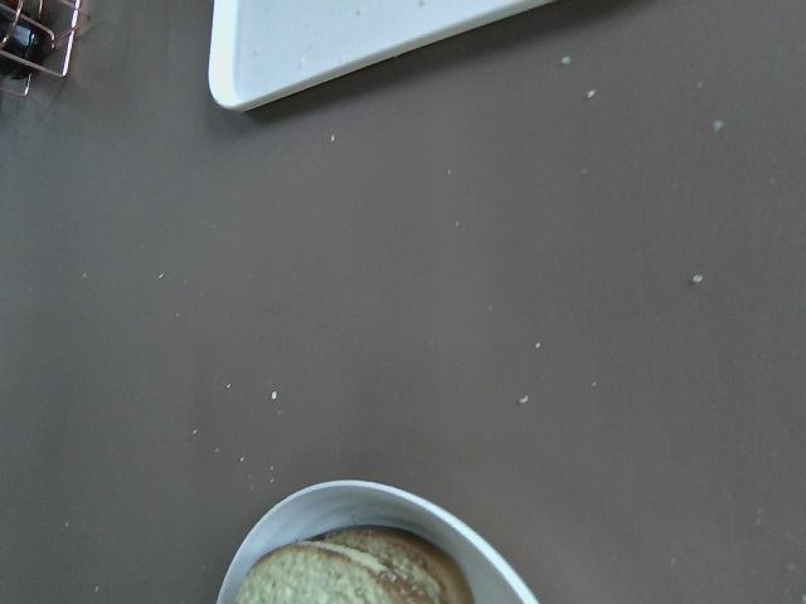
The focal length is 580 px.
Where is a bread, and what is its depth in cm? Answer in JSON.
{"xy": [362, 565], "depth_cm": 23.1}
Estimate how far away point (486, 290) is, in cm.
25.7
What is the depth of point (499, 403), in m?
0.247
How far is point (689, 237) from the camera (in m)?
0.211
